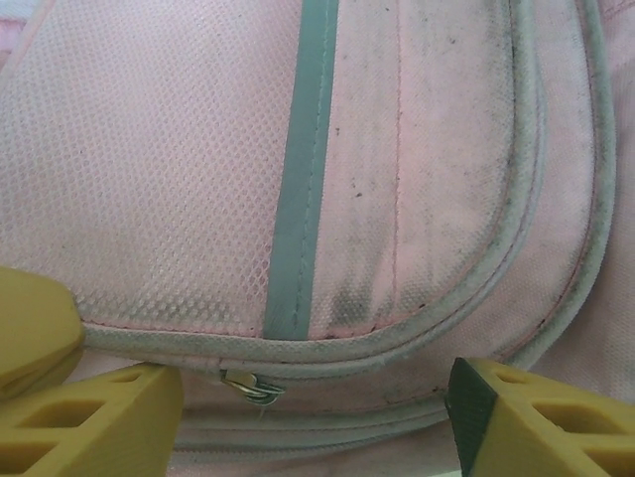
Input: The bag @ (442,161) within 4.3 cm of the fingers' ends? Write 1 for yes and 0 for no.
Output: 0
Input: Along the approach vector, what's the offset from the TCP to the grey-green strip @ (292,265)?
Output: 0.7 cm.
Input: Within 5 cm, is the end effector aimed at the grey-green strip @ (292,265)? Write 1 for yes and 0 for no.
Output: 1
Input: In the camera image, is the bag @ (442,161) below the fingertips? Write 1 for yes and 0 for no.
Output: 0.
